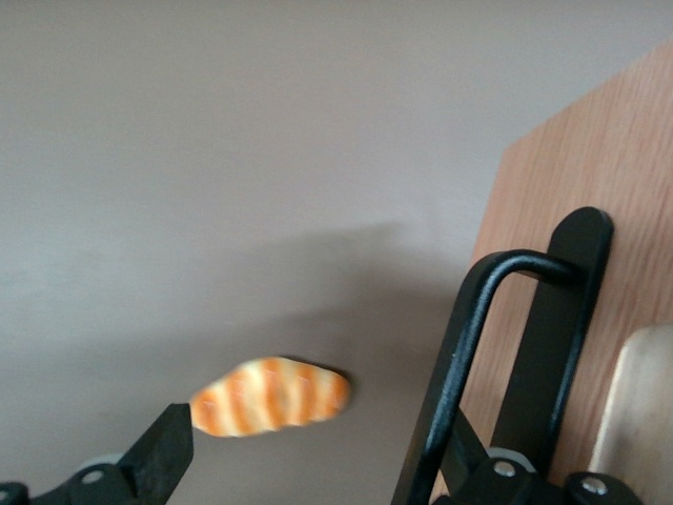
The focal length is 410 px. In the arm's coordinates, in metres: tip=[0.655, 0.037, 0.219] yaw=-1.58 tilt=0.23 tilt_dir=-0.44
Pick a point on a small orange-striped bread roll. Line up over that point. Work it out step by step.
Small orange-striped bread roll: pixel (267, 394)
Where the gripper would land: (303, 325)
Error right in the picture ≈ -0.031 m
Error up in the picture ≈ -0.051 m
Picture right, in the arm's axes = (cos(yaw), sin(yaw)) = (cos(-1.58), sin(-1.58)) = (-0.009, -1.000)
Picture up, in the arm's axes = (-sin(yaw), cos(yaw)) = (1.000, -0.009)
Move = error right · picture right + error up · picture up = -0.031 · (-0.009, -1.000) + (-0.051) · (1.000, -0.009) = (-0.051, 0.031) m
Goal = tip + move = (0.655, 0.037) + (-0.051, 0.031) = (0.604, 0.068) m
Length of the move = √((-0.051)² + 0.031²) = 0.060 m
Lined up already (within 0.02 m)? 0.060 ≥ 0.02, so no
